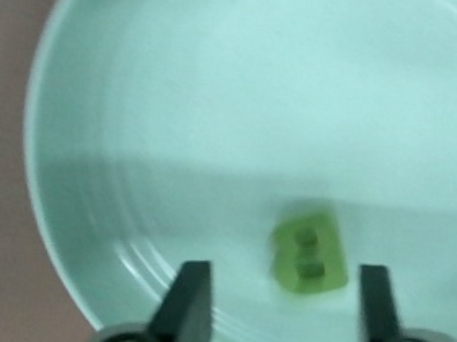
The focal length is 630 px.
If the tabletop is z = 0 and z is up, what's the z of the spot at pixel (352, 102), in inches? 0
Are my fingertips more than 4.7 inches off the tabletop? no
